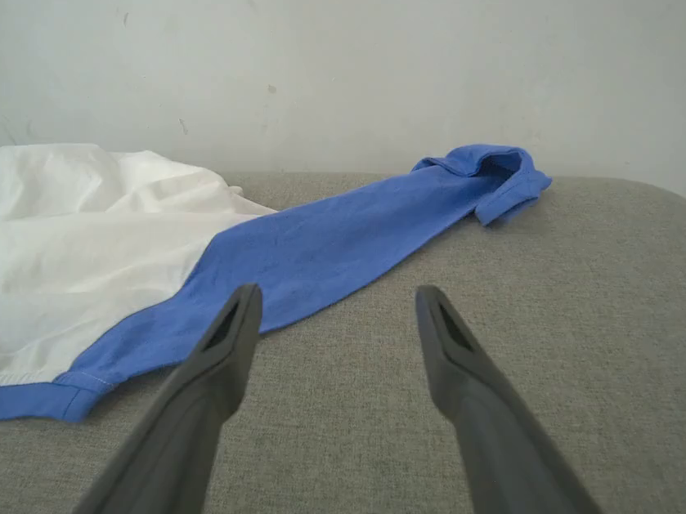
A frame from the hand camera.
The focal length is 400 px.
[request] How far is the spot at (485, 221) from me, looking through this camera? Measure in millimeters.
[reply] 315mm
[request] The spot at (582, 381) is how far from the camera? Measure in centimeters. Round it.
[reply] 22cm
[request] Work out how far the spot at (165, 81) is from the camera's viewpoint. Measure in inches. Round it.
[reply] 19in
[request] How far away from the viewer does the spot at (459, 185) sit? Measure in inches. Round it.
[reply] 14in
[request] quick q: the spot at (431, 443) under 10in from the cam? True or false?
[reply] true
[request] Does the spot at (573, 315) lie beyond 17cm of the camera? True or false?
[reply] true
